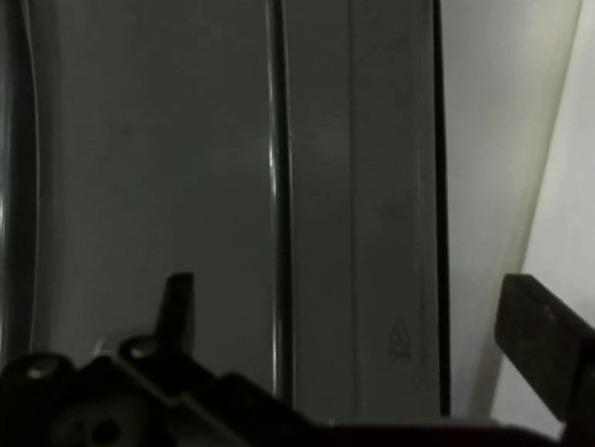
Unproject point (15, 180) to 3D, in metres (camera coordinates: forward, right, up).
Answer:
(0.505, -0.263, 0.040)

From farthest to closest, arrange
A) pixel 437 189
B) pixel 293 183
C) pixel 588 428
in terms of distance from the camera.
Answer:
1. pixel 293 183
2. pixel 437 189
3. pixel 588 428

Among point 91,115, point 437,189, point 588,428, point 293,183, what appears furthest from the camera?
point 91,115

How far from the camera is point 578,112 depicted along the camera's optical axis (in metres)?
0.375

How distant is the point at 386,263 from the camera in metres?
0.221

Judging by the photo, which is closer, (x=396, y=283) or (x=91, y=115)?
(x=396, y=283)

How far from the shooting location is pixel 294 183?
0.918 feet

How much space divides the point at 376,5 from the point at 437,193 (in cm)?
8.0

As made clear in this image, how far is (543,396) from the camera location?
0.142 m

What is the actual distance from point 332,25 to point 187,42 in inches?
5.05

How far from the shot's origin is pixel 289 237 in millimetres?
285

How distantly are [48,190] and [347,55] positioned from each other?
36.3cm

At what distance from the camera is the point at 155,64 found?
37.0 centimetres

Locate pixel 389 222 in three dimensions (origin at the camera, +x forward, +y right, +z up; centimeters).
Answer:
(22.0, 3.4, 0.0)

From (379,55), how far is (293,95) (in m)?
0.063

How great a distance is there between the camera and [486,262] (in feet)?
1.166

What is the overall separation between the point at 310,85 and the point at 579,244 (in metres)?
0.176

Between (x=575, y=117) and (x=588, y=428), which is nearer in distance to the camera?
(x=588, y=428)

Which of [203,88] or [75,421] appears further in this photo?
[203,88]

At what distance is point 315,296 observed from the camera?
0.263 m

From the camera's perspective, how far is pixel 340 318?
24.6 centimetres

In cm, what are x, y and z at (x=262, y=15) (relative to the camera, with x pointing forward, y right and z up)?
(30.0, -1.9, 11.0)

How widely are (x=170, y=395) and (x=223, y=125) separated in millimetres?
247
